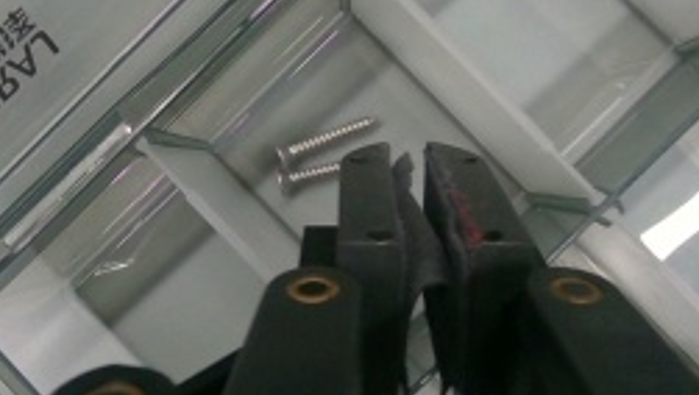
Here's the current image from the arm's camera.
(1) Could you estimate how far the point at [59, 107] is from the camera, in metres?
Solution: 0.12 metres.
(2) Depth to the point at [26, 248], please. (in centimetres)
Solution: 11 centimetres.
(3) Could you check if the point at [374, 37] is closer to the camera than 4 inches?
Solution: Nope.
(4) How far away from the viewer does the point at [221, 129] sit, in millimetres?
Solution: 142 millimetres.
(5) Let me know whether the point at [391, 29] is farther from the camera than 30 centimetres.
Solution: Nope.
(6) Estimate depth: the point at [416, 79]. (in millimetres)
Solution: 141 millimetres.
